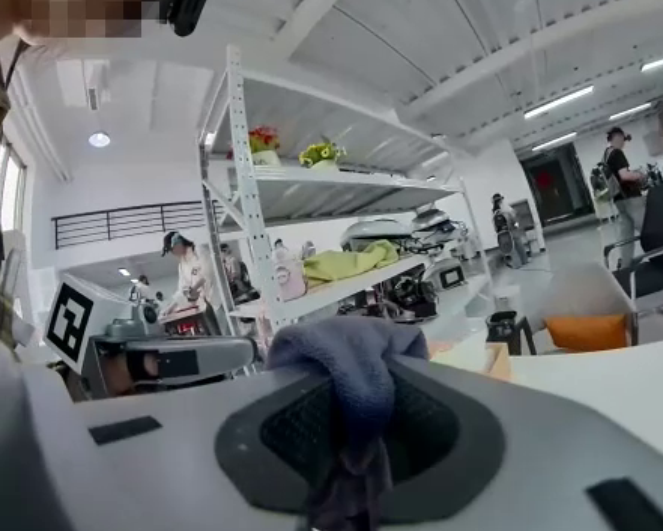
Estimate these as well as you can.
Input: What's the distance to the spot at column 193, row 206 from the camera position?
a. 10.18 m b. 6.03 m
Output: b
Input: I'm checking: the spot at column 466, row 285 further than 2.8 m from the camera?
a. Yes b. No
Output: b
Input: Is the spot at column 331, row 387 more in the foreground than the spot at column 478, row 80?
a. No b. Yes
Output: b
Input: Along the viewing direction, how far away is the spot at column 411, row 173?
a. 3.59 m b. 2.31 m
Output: b
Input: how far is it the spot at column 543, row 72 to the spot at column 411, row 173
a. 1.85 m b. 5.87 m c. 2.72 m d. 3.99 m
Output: c
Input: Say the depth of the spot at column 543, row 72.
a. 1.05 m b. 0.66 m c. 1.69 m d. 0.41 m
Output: c
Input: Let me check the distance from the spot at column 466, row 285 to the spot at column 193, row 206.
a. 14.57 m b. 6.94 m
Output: b
